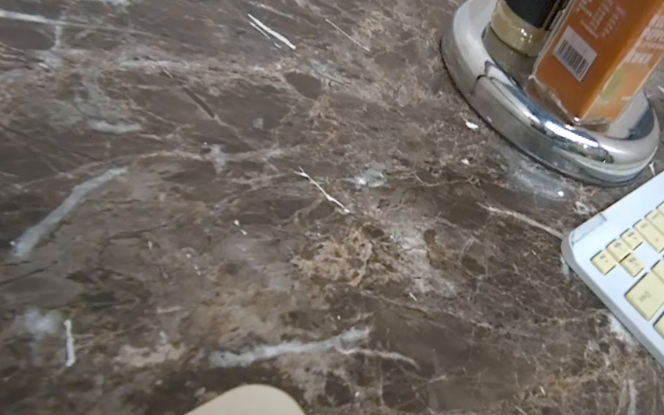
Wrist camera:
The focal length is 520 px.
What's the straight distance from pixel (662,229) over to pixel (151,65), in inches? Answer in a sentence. Pixel (662,229) and pixel (151,65) sit about 9.8 inches from each other.
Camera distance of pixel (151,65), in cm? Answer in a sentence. Pixel (151,65) has a depth from the camera of 22.3 centimetres.
